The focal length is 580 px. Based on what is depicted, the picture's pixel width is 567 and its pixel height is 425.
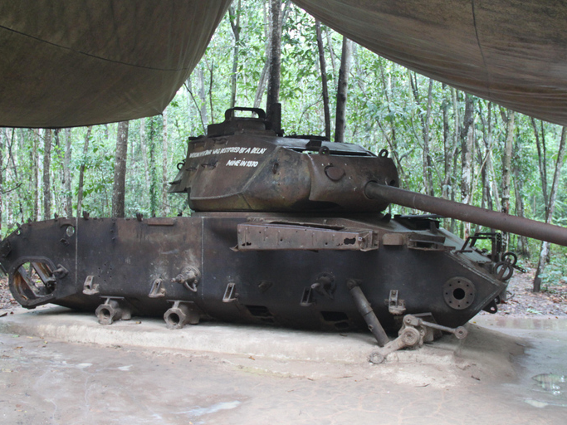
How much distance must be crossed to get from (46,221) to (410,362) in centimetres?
506

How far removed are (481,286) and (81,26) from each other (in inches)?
170

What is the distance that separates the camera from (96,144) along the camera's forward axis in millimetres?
14206

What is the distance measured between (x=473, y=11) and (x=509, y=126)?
9650 millimetres

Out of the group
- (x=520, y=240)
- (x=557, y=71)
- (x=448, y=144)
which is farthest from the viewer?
(x=520, y=240)

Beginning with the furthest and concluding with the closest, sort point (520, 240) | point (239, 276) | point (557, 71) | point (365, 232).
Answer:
point (520, 240) > point (239, 276) > point (365, 232) > point (557, 71)

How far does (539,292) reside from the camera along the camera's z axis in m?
11.2

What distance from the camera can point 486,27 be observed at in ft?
12.1

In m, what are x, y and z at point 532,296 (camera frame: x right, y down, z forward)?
(4.67, 1.58, 10.85)

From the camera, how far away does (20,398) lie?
4894 mm

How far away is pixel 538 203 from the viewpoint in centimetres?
2865

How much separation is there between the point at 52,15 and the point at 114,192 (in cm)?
723

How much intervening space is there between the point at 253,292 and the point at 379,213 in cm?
187

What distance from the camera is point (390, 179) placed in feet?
22.9

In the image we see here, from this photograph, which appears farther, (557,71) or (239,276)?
(239,276)

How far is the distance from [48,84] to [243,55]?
33.0 ft

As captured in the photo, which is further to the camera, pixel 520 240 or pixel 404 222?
pixel 520 240

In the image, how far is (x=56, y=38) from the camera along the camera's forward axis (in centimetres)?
339

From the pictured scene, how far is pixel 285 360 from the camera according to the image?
6.03 meters

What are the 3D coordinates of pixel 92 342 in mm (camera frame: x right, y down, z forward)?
(-2294, 1561, 7068)

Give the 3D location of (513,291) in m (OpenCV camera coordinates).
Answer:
(4.53, 1.56, 11.41)

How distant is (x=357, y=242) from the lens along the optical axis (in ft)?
18.3

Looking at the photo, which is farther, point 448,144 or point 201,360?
point 448,144
